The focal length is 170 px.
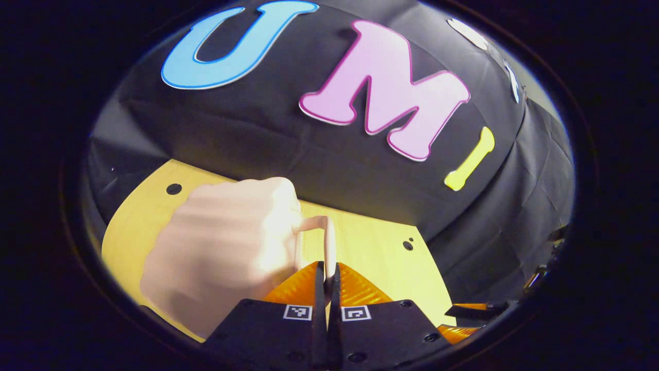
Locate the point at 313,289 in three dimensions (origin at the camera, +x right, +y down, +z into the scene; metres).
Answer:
(-0.010, 0.075, 0.089)

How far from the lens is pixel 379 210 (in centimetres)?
56.3

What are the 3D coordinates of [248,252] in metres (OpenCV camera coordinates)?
(-0.071, 0.065, 0.125)

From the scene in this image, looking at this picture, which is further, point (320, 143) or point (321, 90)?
point (320, 143)

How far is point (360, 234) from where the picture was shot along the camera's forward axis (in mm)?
543

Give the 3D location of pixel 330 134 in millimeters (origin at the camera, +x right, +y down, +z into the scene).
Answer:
(4, -133, 339)

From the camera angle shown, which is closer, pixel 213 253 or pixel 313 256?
pixel 213 253

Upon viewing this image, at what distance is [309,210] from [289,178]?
0.157 meters

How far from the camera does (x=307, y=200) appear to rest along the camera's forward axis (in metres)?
0.518

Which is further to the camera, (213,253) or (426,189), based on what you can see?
(426,189)

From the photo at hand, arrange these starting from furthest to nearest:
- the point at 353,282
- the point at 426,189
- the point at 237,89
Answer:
1. the point at 426,189
2. the point at 237,89
3. the point at 353,282

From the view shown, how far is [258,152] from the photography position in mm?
374

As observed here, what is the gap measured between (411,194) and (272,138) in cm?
46.2

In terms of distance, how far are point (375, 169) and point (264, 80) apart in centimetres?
35.5

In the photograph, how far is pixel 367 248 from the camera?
511mm

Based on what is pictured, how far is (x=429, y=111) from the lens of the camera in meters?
0.283

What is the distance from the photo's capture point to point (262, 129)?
0.325 meters

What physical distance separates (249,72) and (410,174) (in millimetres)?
495

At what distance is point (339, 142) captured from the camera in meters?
0.356

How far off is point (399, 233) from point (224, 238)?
0.649m

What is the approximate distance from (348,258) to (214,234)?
0.412m

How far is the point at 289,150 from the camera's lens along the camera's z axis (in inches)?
14.69

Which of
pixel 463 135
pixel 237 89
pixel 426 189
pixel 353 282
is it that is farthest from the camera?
pixel 426 189
